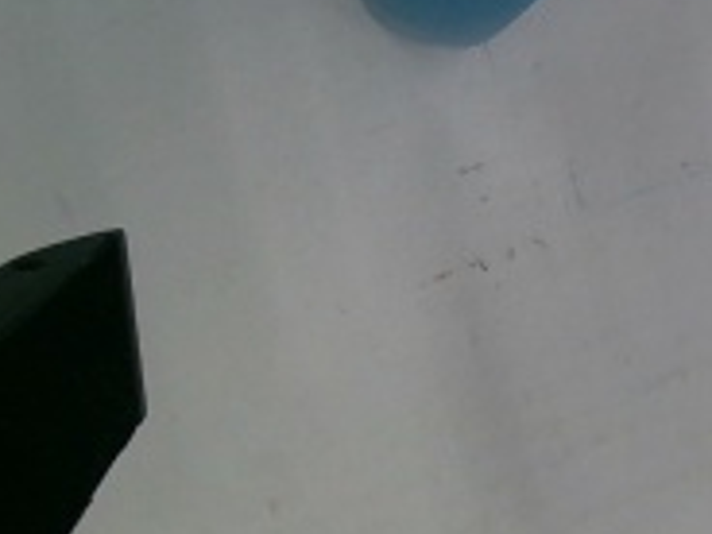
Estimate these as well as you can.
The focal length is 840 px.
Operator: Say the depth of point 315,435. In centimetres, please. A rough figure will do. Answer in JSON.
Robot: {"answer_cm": 25}
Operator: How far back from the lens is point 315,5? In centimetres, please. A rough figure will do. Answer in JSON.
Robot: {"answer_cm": 23}
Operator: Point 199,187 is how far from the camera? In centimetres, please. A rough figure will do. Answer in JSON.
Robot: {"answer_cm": 24}
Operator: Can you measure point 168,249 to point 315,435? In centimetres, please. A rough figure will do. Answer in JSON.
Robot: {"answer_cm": 7}
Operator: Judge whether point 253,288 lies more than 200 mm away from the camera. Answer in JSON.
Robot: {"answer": true}
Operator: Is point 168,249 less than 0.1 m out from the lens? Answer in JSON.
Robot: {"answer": false}
